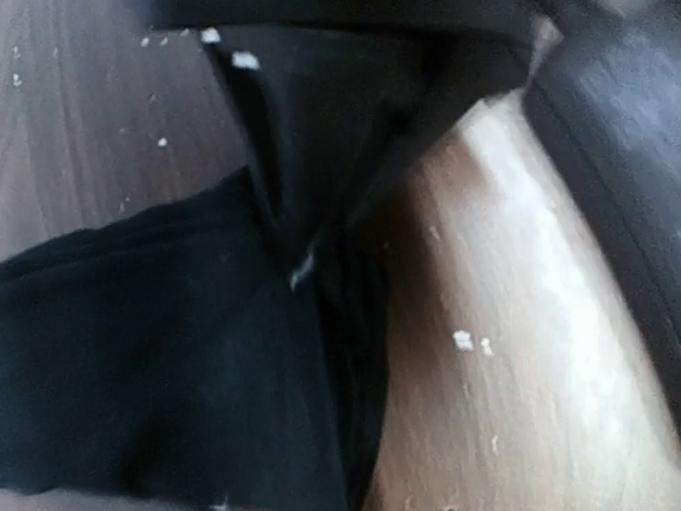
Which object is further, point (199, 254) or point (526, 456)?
point (199, 254)

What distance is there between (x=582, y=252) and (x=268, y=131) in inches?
3.88

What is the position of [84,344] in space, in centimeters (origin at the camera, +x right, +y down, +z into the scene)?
(-9.0, 3.0, 14.5)

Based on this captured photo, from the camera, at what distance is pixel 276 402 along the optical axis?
133mm

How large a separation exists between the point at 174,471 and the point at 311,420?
49 mm

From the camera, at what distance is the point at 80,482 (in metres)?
0.13

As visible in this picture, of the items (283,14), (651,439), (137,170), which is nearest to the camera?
(283,14)

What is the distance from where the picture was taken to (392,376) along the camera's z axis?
0.13 m

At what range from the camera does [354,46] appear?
6.3 centimetres

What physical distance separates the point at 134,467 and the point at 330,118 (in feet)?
0.42

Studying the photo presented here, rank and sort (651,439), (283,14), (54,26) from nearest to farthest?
(283,14) < (651,439) < (54,26)

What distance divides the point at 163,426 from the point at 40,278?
0.08 metres

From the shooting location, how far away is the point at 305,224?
4.21 inches

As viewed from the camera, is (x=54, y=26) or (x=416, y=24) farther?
(x=54, y=26)

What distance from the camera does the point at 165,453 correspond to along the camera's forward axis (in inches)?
5.24

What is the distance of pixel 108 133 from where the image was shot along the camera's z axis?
16.5 cm

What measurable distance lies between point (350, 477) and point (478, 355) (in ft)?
0.17

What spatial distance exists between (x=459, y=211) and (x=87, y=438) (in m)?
0.15

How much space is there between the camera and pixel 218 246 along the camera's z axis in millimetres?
146

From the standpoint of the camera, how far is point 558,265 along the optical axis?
0.430ft

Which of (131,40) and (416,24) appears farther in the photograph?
(131,40)

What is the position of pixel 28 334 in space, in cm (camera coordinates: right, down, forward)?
(-11.9, 2.8, 14.8)

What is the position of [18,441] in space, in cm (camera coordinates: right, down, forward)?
(-12.4, 6.9, 13.9)
